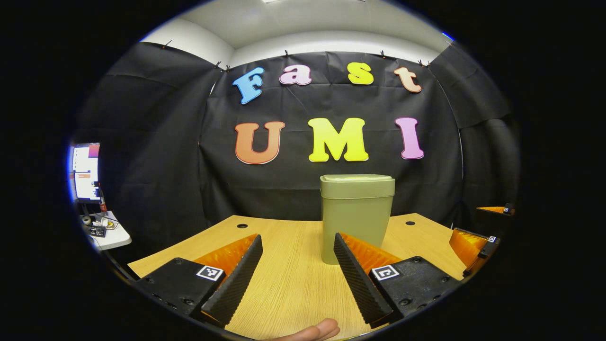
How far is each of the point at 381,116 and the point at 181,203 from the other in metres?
1.34

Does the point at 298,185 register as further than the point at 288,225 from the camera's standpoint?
Yes

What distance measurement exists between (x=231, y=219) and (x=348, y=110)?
96.6 centimetres

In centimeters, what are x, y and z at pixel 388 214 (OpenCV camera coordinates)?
(22.0, 11.6, 32.4)

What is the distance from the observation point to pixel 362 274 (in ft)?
0.23

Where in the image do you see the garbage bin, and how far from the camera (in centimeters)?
(356, 215), 32.1 centimeters

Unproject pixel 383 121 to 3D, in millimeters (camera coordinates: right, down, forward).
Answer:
(508, -368, 787)

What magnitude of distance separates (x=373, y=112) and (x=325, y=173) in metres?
0.54

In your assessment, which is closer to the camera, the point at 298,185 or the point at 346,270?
the point at 346,270

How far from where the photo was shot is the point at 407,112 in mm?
720

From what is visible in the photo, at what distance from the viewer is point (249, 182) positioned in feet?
2.65

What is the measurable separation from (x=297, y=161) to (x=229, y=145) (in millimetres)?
421

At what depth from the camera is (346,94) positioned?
80.2 centimetres

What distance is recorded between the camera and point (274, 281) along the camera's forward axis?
275 millimetres

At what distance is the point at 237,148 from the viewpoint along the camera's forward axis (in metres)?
0.81

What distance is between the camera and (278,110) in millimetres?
829

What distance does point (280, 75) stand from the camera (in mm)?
816
